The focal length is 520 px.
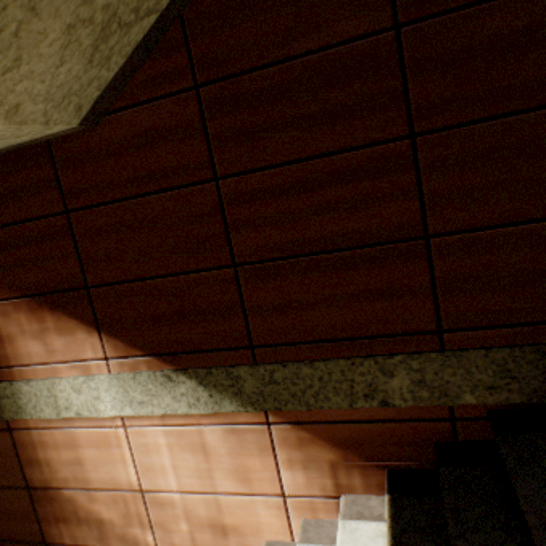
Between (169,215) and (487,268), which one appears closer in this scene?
(487,268)

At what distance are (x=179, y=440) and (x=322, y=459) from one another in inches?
35.9

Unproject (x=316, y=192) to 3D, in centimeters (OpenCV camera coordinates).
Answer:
(21, -42, 278)

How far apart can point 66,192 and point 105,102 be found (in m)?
0.64

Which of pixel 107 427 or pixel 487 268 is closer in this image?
pixel 487 268

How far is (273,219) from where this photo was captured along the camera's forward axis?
285 centimetres

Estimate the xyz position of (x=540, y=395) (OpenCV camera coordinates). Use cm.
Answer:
(127, 60, 283)

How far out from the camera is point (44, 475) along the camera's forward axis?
3.67 m

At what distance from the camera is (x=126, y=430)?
341 cm

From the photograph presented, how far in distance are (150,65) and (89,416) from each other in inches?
91.0

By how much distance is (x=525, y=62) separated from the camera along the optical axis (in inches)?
97.7

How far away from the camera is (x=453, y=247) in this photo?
8.99 feet

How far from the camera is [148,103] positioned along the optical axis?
2798mm

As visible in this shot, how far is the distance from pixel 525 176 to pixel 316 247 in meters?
0.99

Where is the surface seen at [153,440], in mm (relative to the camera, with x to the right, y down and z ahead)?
(-813, 1124, 3386)

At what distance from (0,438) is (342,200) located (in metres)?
3.07

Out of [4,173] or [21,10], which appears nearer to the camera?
[21,10]

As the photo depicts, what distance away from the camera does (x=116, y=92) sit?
2.75 meters

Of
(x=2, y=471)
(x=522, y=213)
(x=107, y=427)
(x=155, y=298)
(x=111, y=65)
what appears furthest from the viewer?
(x=2, y=471)

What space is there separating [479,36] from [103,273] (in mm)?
2316

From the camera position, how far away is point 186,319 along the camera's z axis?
311 centimetres

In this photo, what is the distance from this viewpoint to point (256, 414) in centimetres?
319

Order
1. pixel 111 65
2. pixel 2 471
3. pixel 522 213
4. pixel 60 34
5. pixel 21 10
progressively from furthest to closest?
pixel 2 471, pixel 522 213, pixel 111 65, pixel 60 34, pixel 21 10
